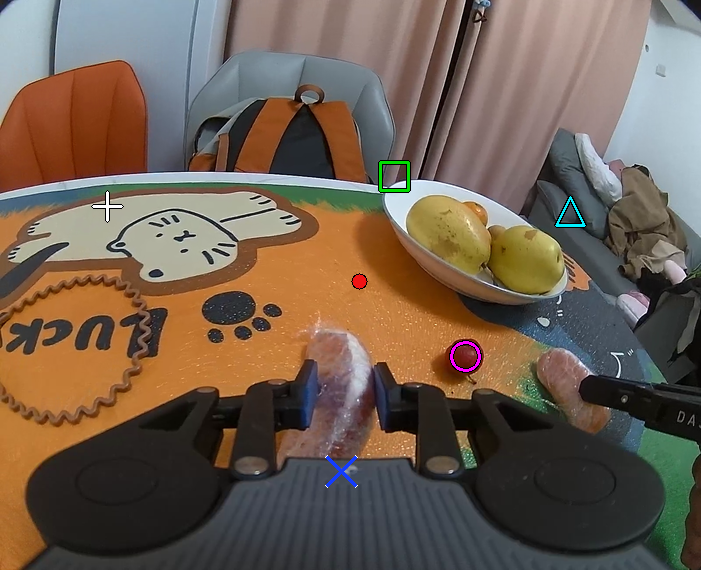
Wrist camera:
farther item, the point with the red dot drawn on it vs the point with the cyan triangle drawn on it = The point with the cyan triangle drawn on it
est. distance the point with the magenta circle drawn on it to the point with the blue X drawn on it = 6.0 inches
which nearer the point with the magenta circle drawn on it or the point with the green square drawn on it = The point with the magenta circle drawn on it
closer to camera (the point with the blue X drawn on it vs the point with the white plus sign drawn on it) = The point with the blue X drawn on it
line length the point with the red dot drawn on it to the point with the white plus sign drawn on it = 11.1 inches
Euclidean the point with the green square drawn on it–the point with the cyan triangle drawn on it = 43.5 inches
